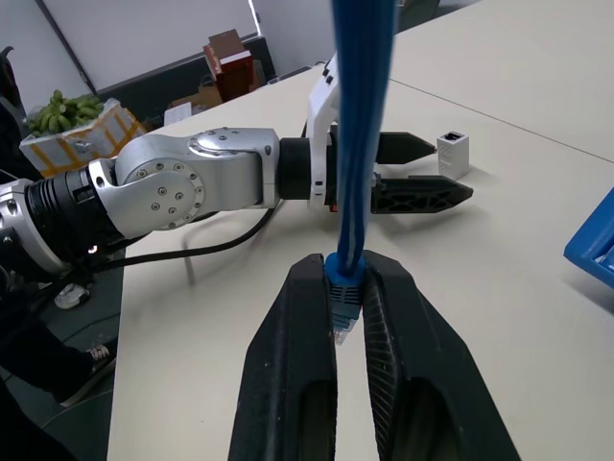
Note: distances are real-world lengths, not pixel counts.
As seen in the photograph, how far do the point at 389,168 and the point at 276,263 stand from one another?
0.140 meters

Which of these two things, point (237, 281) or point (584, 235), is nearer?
point (584, 235)

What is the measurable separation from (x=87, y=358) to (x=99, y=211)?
94.0cm

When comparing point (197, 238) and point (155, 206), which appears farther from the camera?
point (197, 238)

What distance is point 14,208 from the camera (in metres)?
0.240

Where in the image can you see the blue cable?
(360, 115)

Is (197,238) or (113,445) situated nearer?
(113,445)

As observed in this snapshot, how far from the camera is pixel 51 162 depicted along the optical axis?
4.225 feet

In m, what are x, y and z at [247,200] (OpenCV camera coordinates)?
(-0.041, -0.023, 0.277)

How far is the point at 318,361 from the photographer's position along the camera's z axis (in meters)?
0.060

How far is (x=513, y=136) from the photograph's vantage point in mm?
347

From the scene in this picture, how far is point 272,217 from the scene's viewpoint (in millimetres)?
342

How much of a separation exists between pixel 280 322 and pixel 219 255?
26.2cm

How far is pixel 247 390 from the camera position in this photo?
6.1cm

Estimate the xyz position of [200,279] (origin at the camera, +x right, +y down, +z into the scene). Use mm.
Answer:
(-83, 39, 304)

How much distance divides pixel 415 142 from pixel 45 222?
0.916 feet

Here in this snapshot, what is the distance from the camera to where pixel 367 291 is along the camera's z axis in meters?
0.083

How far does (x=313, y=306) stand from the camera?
7.1 cm
